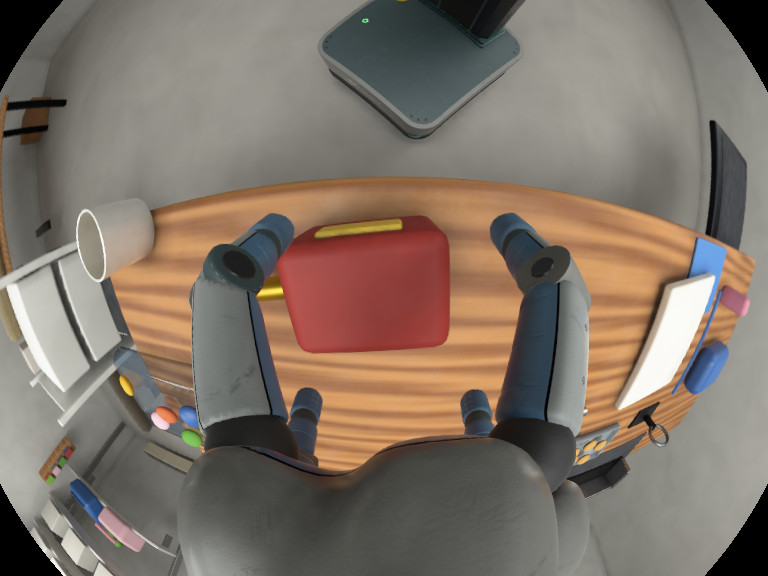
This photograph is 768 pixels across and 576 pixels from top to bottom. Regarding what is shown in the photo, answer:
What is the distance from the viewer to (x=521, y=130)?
78.7 cm

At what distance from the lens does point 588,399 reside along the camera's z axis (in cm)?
33.9

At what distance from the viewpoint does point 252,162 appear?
87.2 cm

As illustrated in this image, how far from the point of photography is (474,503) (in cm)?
2.1

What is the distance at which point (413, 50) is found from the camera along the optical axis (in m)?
0.51

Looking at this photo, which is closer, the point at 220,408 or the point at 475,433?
the point at 220,408

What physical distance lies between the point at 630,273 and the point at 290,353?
1.553 ft

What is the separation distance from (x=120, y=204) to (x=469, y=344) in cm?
46.5

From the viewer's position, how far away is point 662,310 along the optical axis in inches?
9.37

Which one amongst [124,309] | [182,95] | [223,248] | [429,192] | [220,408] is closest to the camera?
[220,408]

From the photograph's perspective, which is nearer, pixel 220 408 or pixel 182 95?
pixel 220 408

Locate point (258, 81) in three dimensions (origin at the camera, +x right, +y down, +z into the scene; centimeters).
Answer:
(-50.8, -83.6, 72.9)

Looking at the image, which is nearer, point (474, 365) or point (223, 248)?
point (223, 248)

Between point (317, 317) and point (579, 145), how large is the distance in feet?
4.09

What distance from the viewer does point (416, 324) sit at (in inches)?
6.96

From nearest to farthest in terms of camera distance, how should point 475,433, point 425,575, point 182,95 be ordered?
point 425,575 → point 475,433 → point 182,95

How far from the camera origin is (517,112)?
75.8 cm

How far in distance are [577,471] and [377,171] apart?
1202 mm

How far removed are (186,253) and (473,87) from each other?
30.53 inches

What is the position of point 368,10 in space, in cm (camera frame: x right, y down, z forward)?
(-4.6, -81.7, 44.8)

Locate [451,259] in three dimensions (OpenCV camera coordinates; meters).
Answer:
(0.067, -0.028, 0.250)

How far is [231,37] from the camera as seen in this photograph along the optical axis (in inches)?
24.27

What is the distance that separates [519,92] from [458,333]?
3.391 ft
